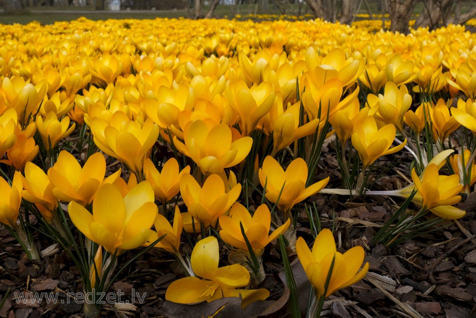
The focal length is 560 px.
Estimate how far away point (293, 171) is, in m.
0.39
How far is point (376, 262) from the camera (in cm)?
41.3
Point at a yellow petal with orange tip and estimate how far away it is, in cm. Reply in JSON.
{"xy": [191, 290], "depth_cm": 35.5}
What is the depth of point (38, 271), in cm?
40.7
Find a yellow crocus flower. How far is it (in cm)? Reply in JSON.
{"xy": [213, 278], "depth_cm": 34.3}
